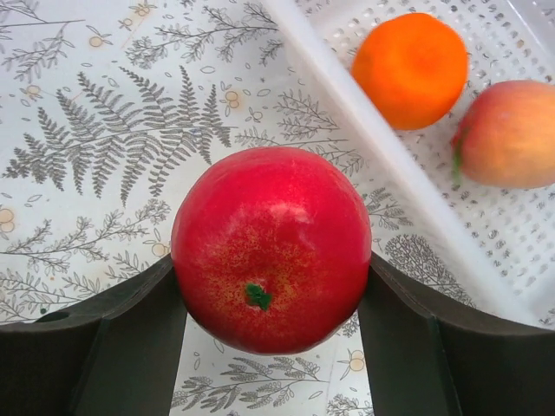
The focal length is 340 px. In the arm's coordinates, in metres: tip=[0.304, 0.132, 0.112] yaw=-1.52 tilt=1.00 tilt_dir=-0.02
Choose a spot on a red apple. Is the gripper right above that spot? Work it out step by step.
Red apple: pixel (270, 247)
Going straight down, the gripper lands at: (274, 255)
Error right in the image: about -0.006 m
Error up in the image: about 0.002 m
Image right, in the arm's axes = (cos(yaw), sin(yaw)) = (cos(-1.52), sin(-1.52)) = (0.051, -0.999)
Image up, in the arm's axes = (-sin(yaw), cos(yaw)) = (0.999, 0.051)
Move = error right * image right + error up * image up = -0.006 * (0.051, -0.999) + 0.002 * (0.999, 0.051) = (0.002, 0.006) m
Target = tip + move = (0.304, 0.132) + (0.002, 0.006) = (0.306, 0.138) m
Length of the move = sqrt(0.002^2 + 0.006^2) = 0.006 m
Lined up (within 0.02 m)? 0.006 < 0.02, so yes
